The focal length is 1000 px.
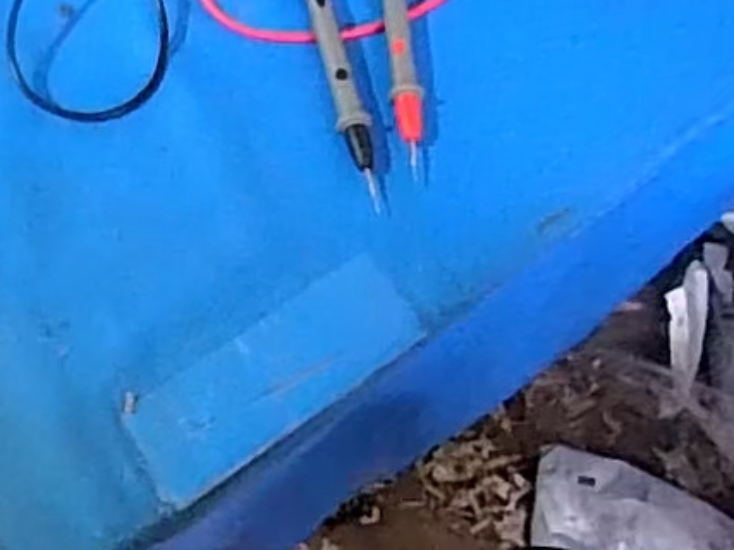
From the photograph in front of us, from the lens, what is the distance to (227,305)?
0.380 metres

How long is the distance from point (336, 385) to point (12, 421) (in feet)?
0.389

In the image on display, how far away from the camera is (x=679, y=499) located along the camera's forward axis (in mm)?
998

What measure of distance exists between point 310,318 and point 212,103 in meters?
0.108

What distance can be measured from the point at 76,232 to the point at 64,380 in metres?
0.061

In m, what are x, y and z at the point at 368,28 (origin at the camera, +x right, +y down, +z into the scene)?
(-0.001, -0.109, 0.442)

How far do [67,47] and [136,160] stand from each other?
2.53 inches

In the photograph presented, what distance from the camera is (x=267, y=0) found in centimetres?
44.7

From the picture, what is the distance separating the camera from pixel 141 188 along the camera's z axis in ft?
1.308

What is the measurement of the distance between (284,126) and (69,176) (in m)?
0.091

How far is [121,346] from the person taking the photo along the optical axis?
36.8cm

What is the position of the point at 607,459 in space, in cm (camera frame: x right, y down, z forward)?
(22.3, 17.5, 100.3)

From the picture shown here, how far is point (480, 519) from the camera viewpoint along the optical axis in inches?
39.21

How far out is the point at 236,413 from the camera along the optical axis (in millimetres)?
362

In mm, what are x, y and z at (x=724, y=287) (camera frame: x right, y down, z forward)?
(332, 11, 1007)

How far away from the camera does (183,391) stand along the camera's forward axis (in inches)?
14.32

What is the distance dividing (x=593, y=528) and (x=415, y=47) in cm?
67.6

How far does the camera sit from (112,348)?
368mm
